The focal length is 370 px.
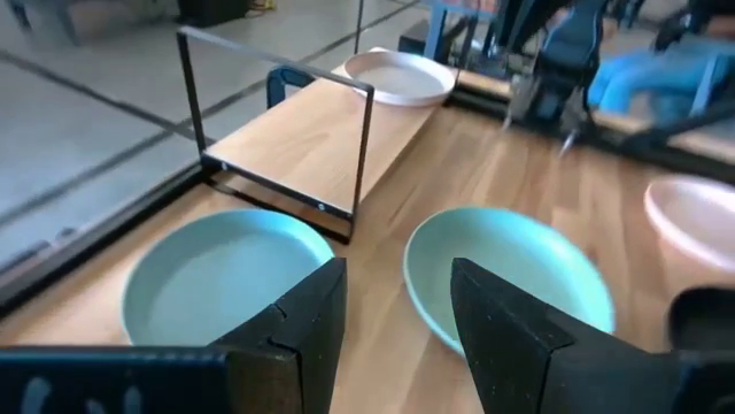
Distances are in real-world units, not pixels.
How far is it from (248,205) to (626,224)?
1.606ft

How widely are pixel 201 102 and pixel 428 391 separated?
2.519m

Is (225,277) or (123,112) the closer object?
(225,277)

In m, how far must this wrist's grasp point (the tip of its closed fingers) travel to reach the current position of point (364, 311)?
0.257

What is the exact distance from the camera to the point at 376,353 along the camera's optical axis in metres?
0.324

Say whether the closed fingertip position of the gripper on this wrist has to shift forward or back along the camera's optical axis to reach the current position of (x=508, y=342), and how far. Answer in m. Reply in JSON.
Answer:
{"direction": "back", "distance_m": 0.038}

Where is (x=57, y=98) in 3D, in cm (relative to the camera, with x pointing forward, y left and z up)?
(225.0, 190.9, 68.3)

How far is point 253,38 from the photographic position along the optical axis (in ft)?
10.584

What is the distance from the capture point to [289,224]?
408 mm

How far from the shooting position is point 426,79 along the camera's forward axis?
0.661 metres

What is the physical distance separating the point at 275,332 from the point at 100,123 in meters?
2.592

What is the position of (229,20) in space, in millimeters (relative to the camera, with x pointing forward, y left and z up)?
(3530, 1348, 1815)

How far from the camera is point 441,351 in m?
0.332

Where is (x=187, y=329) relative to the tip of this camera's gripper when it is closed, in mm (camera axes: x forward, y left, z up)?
(212, 169, -85)

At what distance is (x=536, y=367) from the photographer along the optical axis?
0.207 feet

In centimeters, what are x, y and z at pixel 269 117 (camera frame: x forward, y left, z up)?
(50.8, 13.8, 12.6)

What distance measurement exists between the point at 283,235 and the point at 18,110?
2.619 m

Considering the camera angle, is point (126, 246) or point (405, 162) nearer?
point (126, 246)

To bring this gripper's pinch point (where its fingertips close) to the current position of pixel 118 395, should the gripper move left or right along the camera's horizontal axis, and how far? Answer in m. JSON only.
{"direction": "left", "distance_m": 0.035}

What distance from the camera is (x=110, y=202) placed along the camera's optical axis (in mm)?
1637

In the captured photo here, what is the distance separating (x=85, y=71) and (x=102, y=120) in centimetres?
73.2

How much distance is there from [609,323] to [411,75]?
501mm

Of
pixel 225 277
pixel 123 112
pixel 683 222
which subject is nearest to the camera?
pixel 225 277

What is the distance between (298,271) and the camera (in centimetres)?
37.9

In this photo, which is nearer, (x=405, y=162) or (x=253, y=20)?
(x=405, y=162)

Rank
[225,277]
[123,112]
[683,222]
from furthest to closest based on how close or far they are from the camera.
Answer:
[123,112]
[683,222]
[225,277]

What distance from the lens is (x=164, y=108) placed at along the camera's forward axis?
2291 mm
